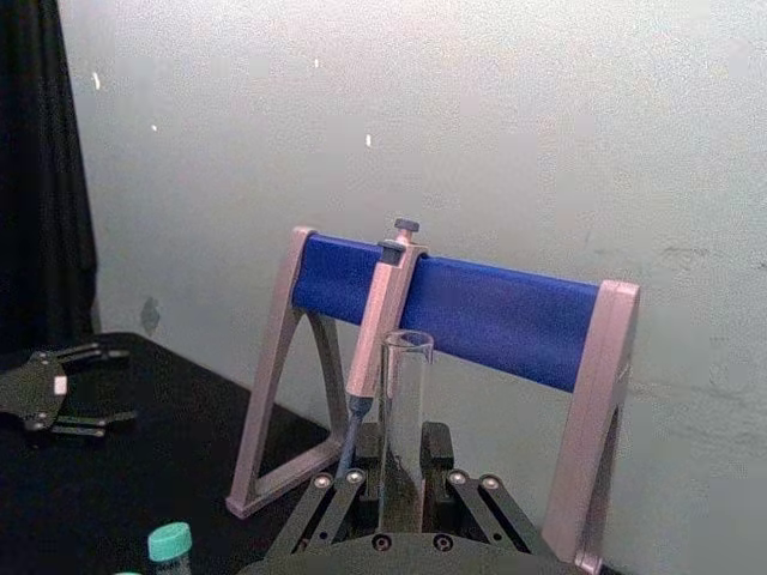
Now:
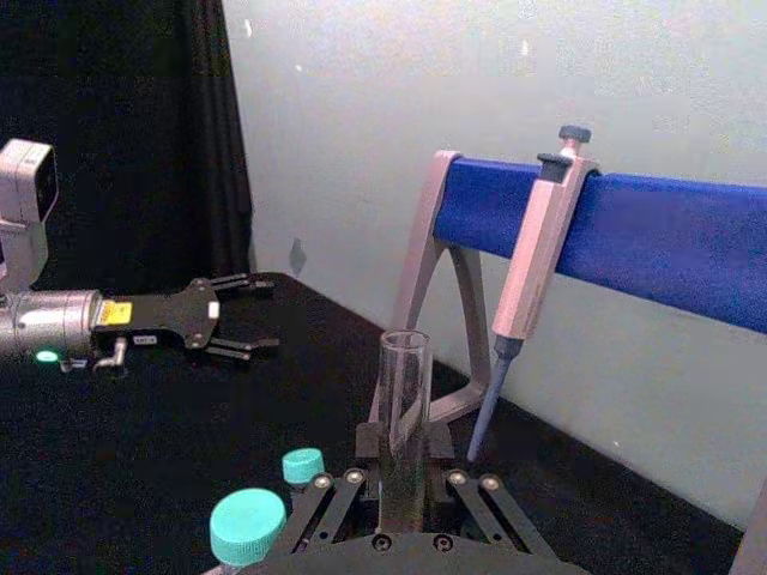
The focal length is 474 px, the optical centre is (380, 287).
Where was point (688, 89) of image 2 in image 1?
[491, 188]
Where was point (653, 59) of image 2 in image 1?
[466, 162]
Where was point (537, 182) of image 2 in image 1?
[378, 264]
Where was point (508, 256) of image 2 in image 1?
[358, 324]
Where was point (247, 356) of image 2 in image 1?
[101, 432]
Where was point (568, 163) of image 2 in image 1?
[402, 249]
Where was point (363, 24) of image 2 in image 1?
[222, 97]
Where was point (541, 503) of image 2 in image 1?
hidden
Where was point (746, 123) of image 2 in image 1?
[530, 218]
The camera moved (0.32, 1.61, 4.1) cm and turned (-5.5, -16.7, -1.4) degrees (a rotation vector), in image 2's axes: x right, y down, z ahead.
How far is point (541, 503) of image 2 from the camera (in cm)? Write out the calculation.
Same point in image 1: hidden, so can't triangulate
Estimated depth ≈ 38.4 cm
